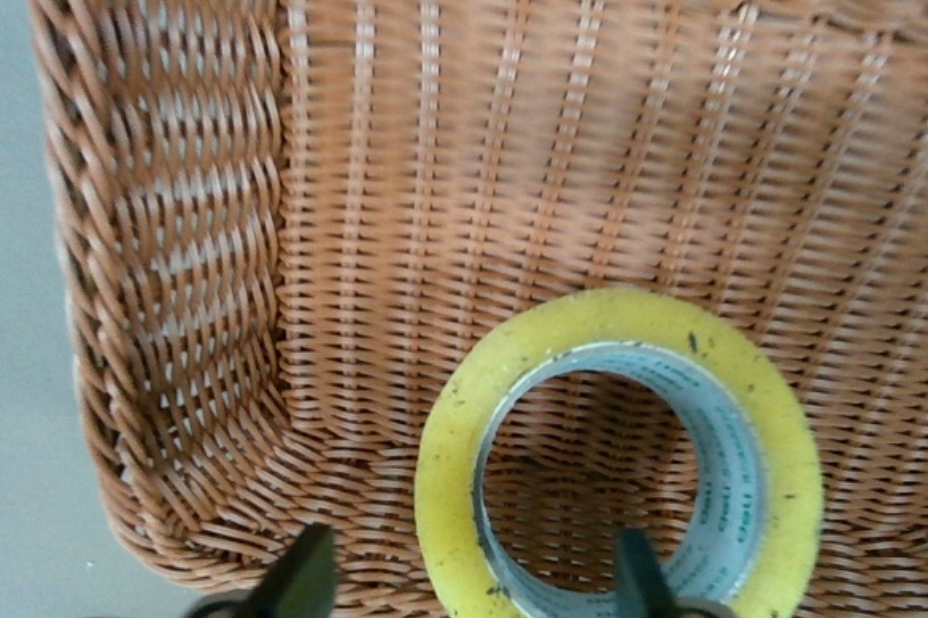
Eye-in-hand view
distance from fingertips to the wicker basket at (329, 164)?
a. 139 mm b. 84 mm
a.

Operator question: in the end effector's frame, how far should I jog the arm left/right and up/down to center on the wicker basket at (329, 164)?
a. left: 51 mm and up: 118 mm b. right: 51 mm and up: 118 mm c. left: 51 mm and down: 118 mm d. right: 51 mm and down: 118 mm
a.

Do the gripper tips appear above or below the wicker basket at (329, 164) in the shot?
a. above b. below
b.

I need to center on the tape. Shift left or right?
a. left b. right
b.

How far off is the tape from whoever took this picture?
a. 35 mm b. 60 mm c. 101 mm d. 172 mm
d.

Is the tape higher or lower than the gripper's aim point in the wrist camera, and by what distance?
up: 2 mm

